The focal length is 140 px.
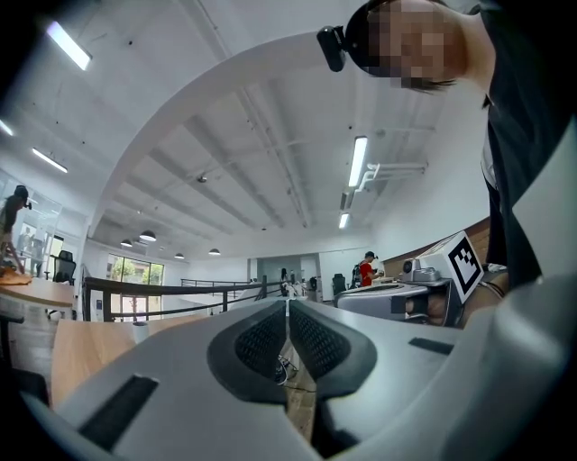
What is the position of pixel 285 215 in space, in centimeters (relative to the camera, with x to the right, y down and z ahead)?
(-14.9, -71.9, 607.8)

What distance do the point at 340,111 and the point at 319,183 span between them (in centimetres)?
207.4

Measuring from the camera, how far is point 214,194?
14.104 ft

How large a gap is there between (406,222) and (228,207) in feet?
20.624

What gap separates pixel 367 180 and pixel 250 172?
2.880m

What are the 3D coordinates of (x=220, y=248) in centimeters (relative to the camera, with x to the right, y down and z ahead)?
(-384.7, 93.6, 716.8)

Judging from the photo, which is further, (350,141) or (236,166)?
(236,166)

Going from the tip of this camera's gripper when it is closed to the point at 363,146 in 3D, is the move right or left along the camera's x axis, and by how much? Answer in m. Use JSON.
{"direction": "right", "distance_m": 1.191}

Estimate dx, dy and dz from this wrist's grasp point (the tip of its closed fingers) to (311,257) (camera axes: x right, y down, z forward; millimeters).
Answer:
(1144, 1240, 6615)

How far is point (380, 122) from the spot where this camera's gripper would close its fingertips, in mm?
3064

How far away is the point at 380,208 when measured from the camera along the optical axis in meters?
4.663

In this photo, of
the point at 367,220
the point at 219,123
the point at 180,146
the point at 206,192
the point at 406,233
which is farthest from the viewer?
the point at 367,220

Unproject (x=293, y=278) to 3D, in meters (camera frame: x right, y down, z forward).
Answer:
(0.218, 2.138, 5.942)

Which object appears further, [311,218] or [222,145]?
[311,218]

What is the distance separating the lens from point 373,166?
210.6 cm

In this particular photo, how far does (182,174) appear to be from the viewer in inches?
124.03

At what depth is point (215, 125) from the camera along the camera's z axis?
205.0 cm

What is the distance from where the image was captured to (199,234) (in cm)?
673.6

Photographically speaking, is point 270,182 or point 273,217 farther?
point 273,217

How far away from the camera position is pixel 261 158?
299.1cm

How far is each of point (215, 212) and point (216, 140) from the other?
358.0 centimetres

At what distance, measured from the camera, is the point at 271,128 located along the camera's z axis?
205.8 centimetres

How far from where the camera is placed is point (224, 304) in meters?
1.762

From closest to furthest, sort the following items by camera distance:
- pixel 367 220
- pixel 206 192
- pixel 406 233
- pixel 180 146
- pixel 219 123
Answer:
pixel 219 123
pixel 180 146
pixel 406 233
pixel 206 192
pixel 367 220

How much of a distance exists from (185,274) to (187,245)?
180.9 centimetres

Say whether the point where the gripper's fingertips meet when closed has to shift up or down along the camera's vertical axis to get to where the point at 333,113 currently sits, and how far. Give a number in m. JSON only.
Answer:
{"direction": "up", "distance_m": 2.104}

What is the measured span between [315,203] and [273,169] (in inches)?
81.09
